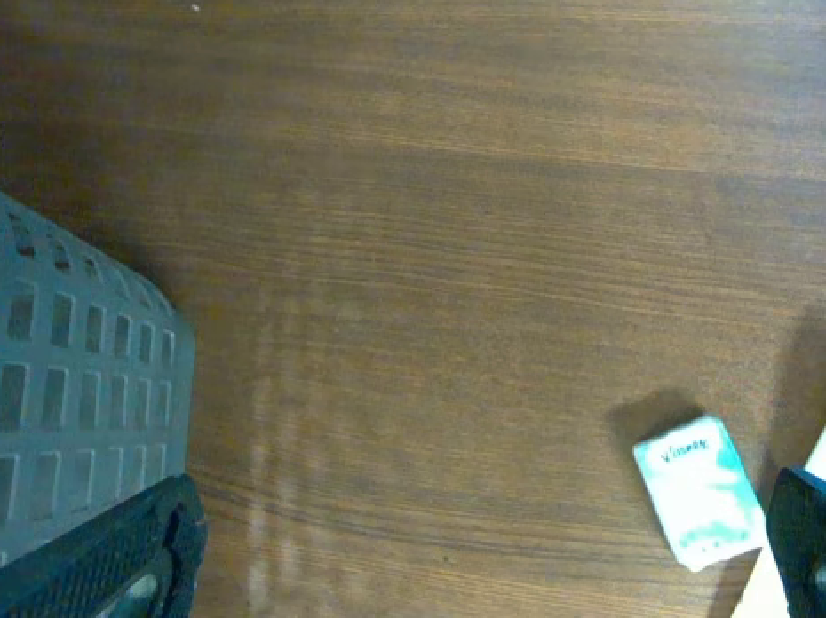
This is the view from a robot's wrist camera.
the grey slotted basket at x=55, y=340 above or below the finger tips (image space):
above
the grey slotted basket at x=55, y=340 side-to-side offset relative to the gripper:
7.7 inches left
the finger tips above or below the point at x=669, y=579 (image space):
above
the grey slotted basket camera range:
10.2 inches
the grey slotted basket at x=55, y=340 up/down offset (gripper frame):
2.3 inches down
